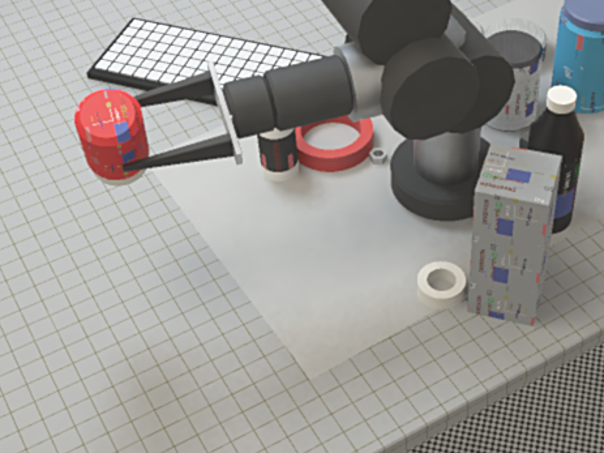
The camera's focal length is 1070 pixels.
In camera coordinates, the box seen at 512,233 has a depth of 1034 millimeters.
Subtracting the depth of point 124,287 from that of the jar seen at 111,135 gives -222 millimeters.
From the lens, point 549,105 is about 1100 millimeters away.
